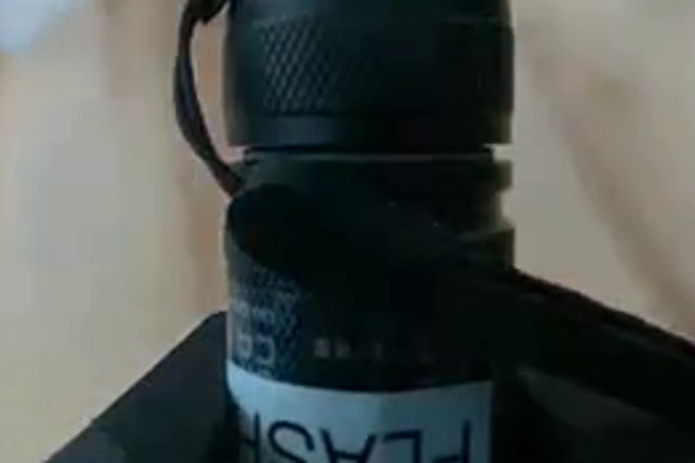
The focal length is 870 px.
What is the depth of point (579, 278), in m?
0.213
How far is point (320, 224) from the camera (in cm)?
7.3
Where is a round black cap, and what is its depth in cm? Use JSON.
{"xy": [371, 43], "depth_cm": 7.3}
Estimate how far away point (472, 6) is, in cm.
7.5
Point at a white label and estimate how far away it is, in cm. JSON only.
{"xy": [363, 461], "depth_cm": 7.4}
